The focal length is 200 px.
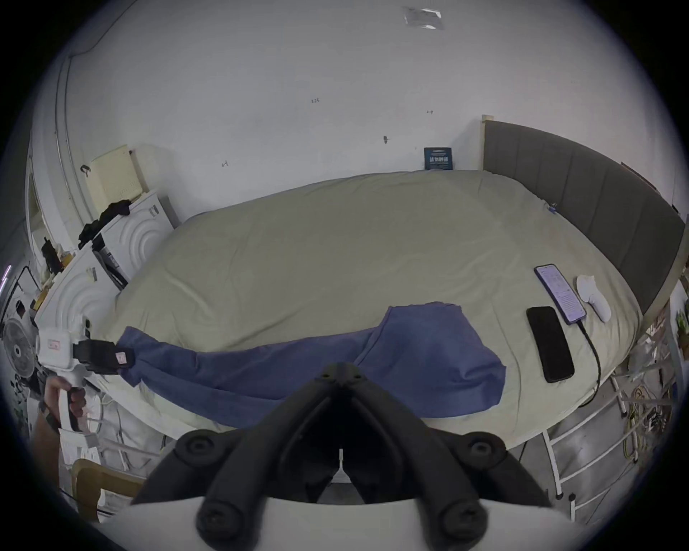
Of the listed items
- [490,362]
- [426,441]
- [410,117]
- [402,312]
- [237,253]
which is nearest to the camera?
[426,441]

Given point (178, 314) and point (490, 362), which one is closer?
point (490, 362)

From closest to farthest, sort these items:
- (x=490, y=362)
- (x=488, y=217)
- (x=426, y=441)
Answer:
(x=426, y=441) < (x=490, y=362) < (x=488, y=217)

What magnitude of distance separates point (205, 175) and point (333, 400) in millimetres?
1518

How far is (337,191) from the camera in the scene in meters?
0.854

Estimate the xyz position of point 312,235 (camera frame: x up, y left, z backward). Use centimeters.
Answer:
(11.7, 9.4, -57.9)

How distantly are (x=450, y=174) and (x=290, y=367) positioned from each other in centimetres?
106.6

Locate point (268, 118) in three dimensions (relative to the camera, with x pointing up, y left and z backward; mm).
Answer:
(864, 416, -852)

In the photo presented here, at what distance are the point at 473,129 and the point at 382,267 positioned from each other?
1.150m

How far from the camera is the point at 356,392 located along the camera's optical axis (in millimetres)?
70

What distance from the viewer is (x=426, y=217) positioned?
55.6cm

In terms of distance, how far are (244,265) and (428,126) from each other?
1144mm

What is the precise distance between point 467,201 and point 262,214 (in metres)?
0.804

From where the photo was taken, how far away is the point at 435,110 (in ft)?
2.625

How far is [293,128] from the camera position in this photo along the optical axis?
901 millimetres

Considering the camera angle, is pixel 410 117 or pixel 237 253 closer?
pixel 237 253

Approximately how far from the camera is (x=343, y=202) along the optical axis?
0.729 meters

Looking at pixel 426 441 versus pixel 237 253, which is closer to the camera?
pixel 426 441

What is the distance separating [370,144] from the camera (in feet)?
3.166

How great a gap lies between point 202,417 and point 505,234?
781 mm

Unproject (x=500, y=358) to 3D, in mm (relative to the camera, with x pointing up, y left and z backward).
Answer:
(-127, -241, -238)

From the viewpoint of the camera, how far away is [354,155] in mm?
1008

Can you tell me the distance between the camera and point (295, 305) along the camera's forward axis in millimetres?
389
